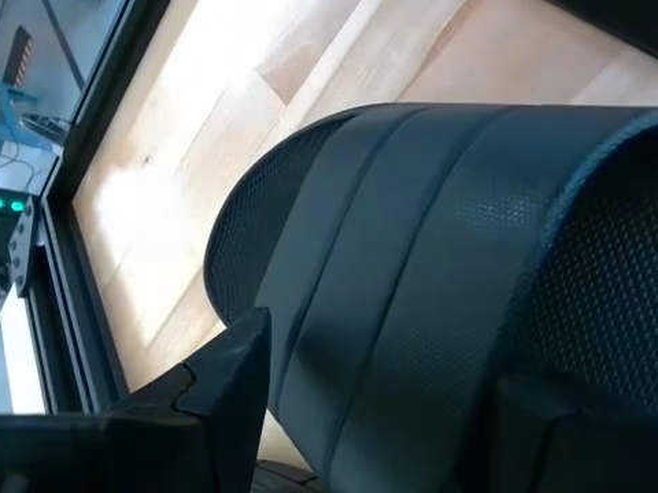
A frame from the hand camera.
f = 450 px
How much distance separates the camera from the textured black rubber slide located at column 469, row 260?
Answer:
8.0 cm
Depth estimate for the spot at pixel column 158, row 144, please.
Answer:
26.4 cm
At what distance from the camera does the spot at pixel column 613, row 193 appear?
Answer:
8.6 cm
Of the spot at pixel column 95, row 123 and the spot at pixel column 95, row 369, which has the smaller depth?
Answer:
the spot at pixel column 95, row 369
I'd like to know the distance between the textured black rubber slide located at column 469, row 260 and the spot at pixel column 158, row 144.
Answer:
23.4 cm
